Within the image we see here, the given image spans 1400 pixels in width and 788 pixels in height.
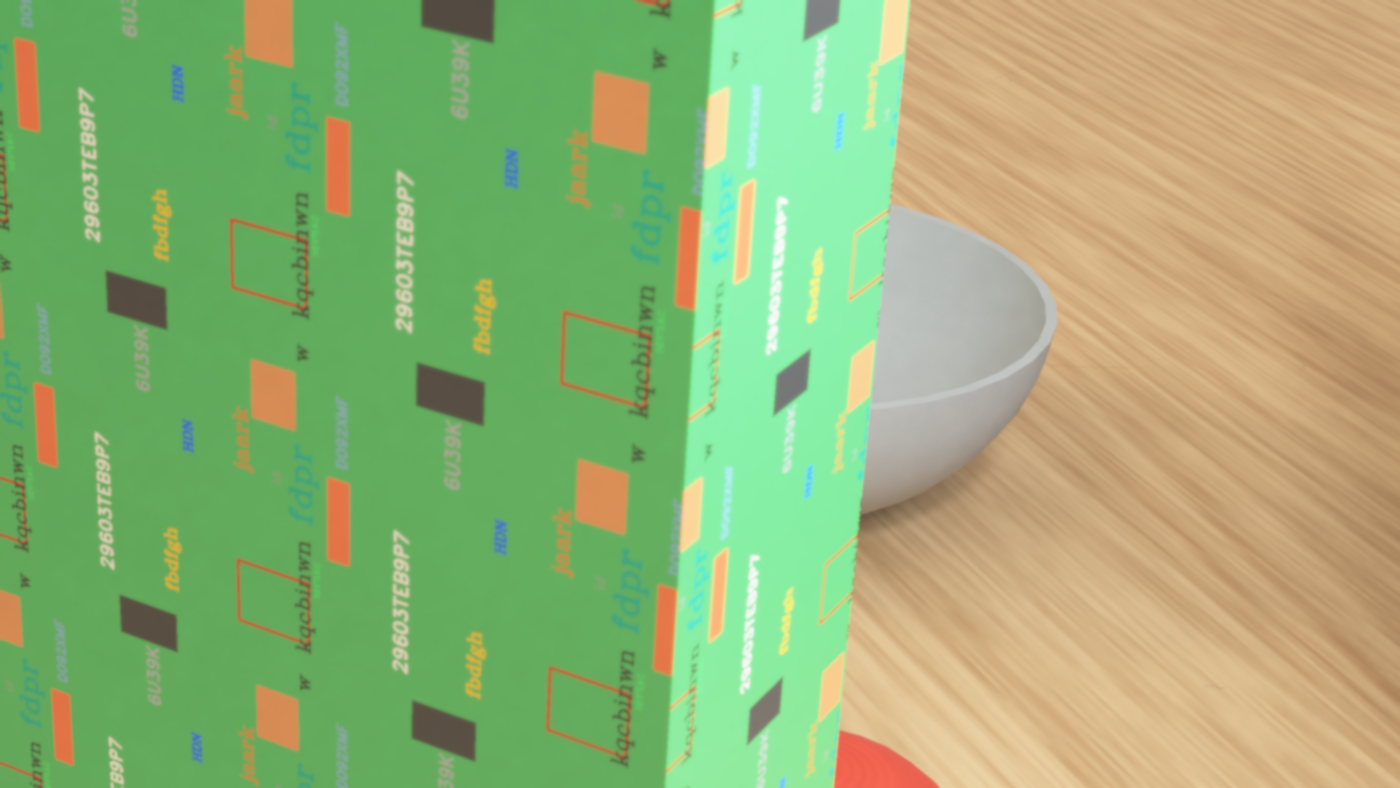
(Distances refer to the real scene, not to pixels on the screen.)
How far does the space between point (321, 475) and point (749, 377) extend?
6.1 centimetres

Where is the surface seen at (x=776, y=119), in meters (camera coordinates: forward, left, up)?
(0.311, -0.009, 0.033)

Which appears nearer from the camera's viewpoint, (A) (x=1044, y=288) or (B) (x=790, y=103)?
(B) (x=790, y=103)

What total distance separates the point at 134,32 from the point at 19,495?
79 millimetres

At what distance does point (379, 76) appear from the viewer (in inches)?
12.40

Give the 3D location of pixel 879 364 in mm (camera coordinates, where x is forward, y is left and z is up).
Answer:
(753, -52, 9)

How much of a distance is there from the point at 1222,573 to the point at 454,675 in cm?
37.8

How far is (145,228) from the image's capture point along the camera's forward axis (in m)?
0.343

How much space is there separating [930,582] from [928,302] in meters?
0.113

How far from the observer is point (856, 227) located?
34.3cm

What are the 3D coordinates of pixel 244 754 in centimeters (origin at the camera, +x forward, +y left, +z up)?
(37.0, 6.5, -5.2)

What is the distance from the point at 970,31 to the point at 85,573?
0.782 meters

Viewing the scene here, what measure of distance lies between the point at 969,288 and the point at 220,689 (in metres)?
0.408

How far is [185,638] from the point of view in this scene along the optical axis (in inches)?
14.46

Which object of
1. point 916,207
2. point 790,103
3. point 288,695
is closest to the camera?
point 790,103

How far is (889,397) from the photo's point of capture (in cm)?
74.5

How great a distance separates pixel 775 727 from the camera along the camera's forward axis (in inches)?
14.32

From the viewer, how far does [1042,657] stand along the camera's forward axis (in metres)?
0.637

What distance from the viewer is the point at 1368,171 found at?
0.974m

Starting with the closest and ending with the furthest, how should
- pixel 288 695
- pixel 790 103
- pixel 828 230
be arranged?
pixel 790 103, pixel 828 230, pixel 288 695

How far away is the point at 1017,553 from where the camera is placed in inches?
26.95

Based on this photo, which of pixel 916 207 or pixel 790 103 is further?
pixel 916 207

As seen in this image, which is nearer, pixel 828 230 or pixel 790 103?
pixel 790 103
